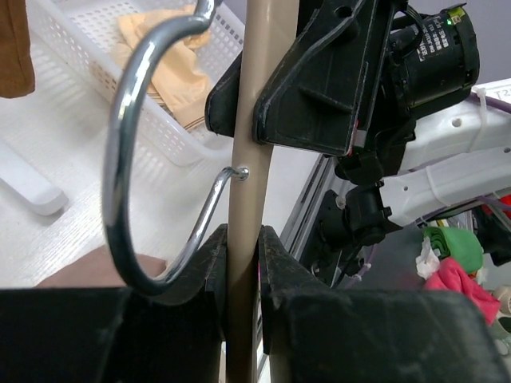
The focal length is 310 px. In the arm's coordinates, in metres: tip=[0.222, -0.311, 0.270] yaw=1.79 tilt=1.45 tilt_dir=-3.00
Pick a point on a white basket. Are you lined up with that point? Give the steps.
White basket: at (72, 25)
Where the gripper would land, going straight down: (121, 315)
Error right in the image: about -0.129 m
Error up in the image: about 0.257 m
Image right, in the arm's axes = (cos(yaw), sin(yaw)) = (cos(1.79), sin(1.79)) = (-0.217, 0.976)
Image up, in the arm's axes = (-sin(yaw), cos(yaw)) = (-0.976, -0.217)
Move = error right * image right + error up * image up = -0.129 * (-0.217, 0.976) + 0.257 * (-0.976, -0.217) = (-0.223, -0.182) m
New position = tip + move = (0.222, -0.311) + (-0.223, -0.182) = (-0.001, -0.493) m
Distance to move = sqrt((-0.223)^2 + (-0.182)^2) = 0.288 m
Lined up (within 0.02 m)? 0.288 >= 0.02, so no
